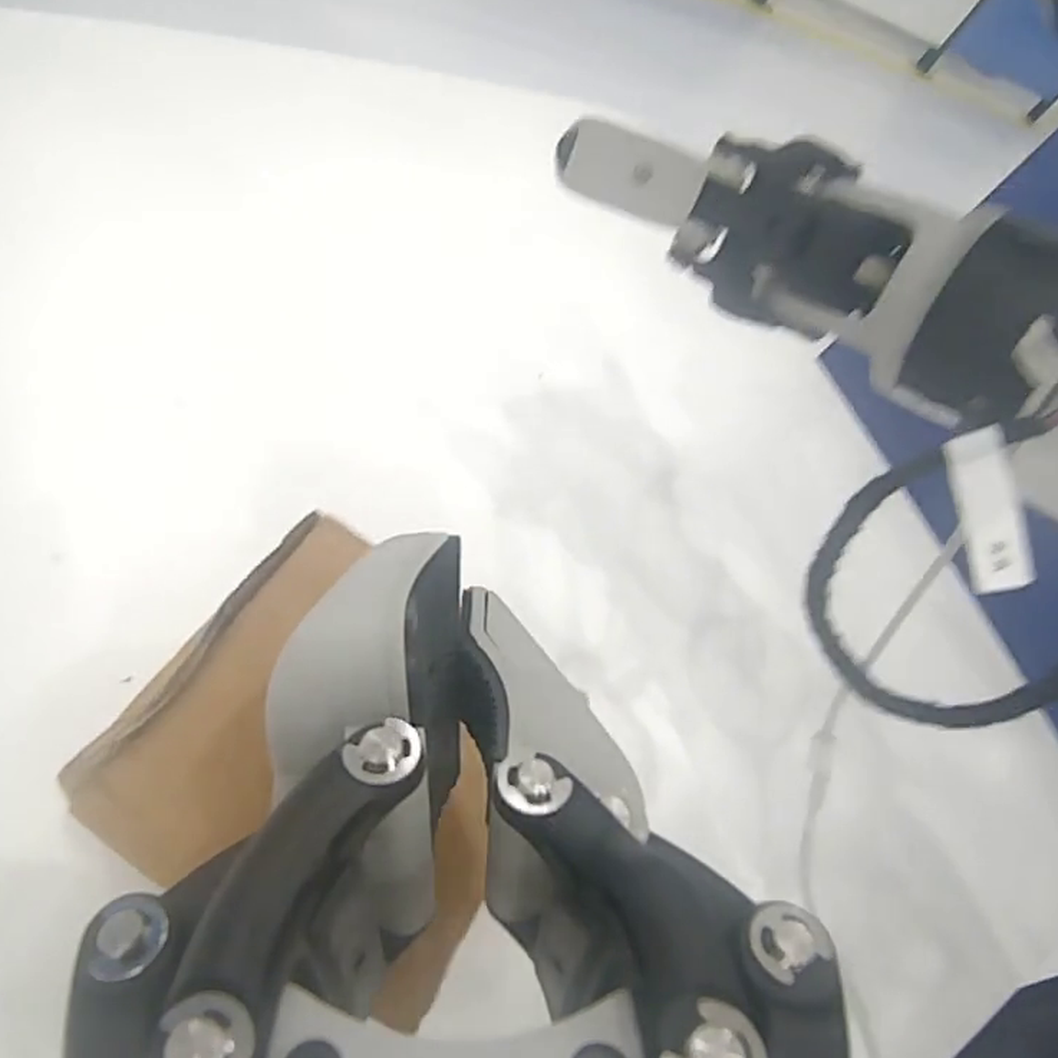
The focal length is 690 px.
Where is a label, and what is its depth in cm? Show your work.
Pixel: (999, 562)
Opposite edges: (972, 433), (1006, 590)
Apparent size = sqrt((1006 - 972)**2 + (590 - 433)**2) = 161 px
Real size ~ 3.5 cm
Distance from the camera = focal length * real size / apparent size = 690 * 3.5 / 161 = 15.0 cm
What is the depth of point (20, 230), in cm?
27.0
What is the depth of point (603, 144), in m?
0.193
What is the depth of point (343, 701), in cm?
9.8
